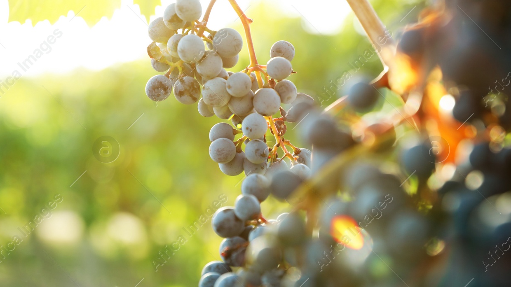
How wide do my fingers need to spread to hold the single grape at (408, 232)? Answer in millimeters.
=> 14 mm.
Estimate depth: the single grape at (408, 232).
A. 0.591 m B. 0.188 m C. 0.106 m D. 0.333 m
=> B. 0.188 m
